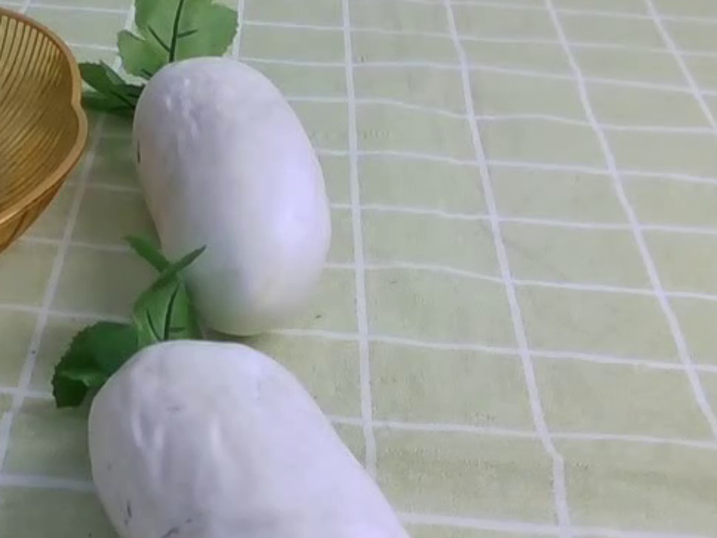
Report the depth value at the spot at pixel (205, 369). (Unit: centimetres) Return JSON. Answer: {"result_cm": 30}
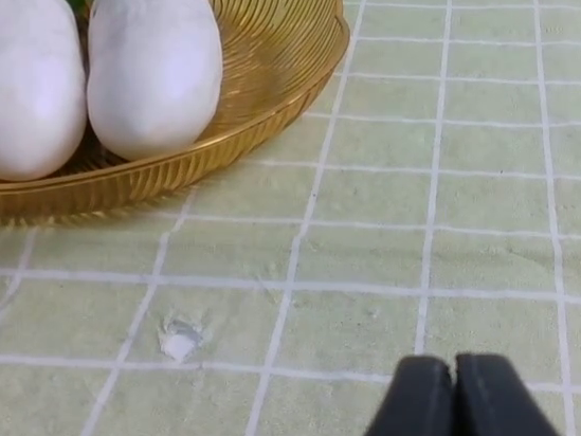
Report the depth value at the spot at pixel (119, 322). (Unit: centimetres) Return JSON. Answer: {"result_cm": 34}
